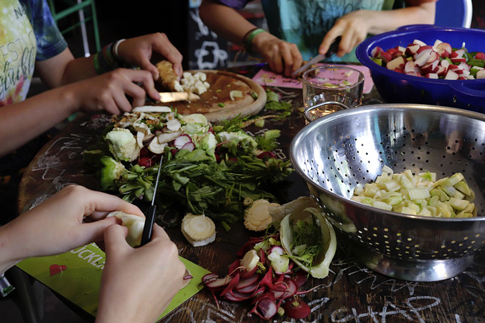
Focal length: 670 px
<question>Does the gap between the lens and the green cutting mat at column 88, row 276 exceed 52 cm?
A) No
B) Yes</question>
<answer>B</answer>
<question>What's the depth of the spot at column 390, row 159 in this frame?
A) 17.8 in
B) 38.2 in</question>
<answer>B</answer>
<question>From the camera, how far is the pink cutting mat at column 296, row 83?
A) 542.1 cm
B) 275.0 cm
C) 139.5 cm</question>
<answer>C</answer>
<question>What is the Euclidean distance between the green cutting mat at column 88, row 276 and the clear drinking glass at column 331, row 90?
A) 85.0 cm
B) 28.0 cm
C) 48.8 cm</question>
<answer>C</answer>
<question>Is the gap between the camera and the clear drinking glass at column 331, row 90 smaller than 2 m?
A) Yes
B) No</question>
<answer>A</answer>
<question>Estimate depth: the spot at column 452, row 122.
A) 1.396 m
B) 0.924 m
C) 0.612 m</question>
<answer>B</answer>
